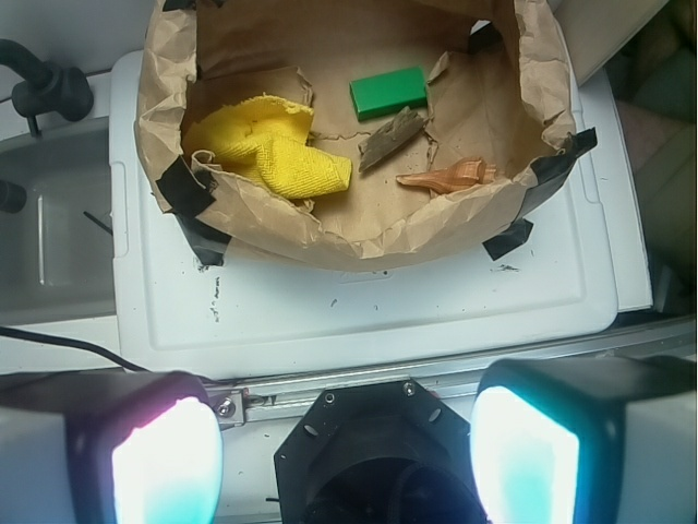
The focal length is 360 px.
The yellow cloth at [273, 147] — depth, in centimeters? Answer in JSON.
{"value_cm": 25.9}
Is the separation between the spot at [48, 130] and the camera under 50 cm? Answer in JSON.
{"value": true}
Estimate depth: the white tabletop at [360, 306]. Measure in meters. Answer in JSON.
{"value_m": 0.285}
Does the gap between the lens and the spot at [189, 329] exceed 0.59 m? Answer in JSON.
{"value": false}
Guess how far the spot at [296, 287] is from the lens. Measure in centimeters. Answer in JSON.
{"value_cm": 28.8}
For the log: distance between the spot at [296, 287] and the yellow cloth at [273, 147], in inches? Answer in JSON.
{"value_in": 4.2}
